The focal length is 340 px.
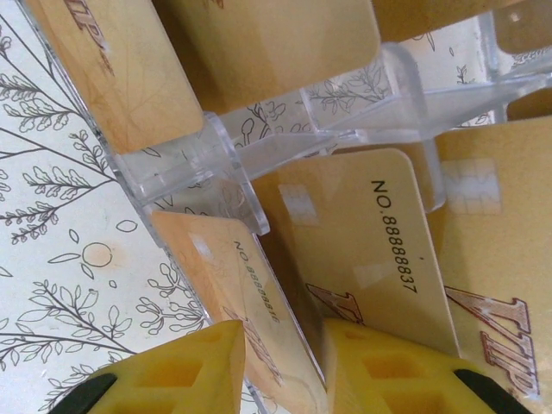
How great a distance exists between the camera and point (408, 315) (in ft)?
0.228

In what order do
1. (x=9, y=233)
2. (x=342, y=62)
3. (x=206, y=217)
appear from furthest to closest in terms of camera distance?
1. (x=9, y=233)
2. (x=206, y=217)
3. (x=342, y=62)

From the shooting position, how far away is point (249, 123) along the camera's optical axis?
0.113m

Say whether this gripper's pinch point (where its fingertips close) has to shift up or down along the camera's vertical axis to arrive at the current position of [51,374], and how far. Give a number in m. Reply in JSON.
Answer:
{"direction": "down", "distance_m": 0.024}

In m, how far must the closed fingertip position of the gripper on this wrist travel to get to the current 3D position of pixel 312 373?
0.013

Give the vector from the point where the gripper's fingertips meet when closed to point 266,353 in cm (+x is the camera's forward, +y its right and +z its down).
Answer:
(1.1, -0.5, 1.0)

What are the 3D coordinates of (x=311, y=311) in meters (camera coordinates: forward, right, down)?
(0.093, 0.009, 0.029)

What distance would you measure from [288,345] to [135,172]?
70 mm

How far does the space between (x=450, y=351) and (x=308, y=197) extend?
0.043 meters

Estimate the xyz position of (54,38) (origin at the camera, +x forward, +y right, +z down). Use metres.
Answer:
(0.087, -0.059, -0.044)

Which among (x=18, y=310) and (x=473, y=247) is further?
(x=18, y=310)

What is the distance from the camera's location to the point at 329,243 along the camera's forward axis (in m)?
0.074

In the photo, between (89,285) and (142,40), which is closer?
(142,40)

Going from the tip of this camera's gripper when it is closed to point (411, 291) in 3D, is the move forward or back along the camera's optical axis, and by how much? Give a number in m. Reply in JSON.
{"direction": "back", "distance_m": 0.028}

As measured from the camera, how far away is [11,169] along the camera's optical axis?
99 mm

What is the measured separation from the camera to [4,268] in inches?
4.14

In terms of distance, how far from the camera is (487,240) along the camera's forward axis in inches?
2.38

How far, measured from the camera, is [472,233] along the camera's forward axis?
62 millimetres

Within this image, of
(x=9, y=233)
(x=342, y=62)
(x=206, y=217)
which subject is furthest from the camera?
(x=9, y=233)

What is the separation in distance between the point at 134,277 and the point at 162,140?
62 mm

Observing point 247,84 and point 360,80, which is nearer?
point 247,84

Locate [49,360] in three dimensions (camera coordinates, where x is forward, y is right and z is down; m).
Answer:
(0.117, -0.080, 0.054)

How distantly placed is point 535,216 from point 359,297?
0.038m

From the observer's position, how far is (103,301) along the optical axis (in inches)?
4.58

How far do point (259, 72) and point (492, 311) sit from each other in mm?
66

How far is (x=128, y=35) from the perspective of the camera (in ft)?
0.207

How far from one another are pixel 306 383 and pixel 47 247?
0.091 metres
